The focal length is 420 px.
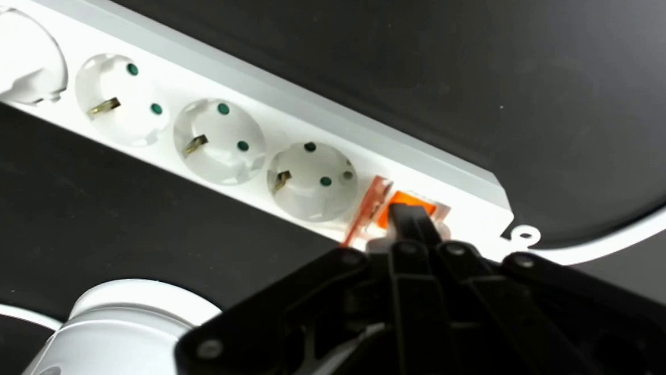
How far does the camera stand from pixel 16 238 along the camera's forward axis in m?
0.269

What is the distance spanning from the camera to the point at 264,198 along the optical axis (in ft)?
0.621

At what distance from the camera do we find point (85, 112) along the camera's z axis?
0.582ft

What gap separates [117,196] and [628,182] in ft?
0.902

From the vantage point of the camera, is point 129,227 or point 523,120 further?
point 129,227

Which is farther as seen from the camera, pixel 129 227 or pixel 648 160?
pixel 129 227

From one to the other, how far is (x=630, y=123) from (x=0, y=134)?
0.324 metres

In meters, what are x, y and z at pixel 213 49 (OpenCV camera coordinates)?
(-0.055, -0.063, 0.191)

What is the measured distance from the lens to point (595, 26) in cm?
17.3

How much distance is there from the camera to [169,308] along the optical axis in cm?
26.4

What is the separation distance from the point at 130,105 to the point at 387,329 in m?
0.154

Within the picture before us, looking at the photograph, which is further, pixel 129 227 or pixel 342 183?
pixel 129 227

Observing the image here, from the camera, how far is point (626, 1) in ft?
0.551

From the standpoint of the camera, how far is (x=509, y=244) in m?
0.213

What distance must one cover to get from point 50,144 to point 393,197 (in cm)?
19.2

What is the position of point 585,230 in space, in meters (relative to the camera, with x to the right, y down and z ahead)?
(0.133, 0.023, 0.221)

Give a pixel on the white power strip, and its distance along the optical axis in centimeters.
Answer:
(277, 127), 17.0 centimeters

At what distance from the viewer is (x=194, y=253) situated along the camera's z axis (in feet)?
0.854
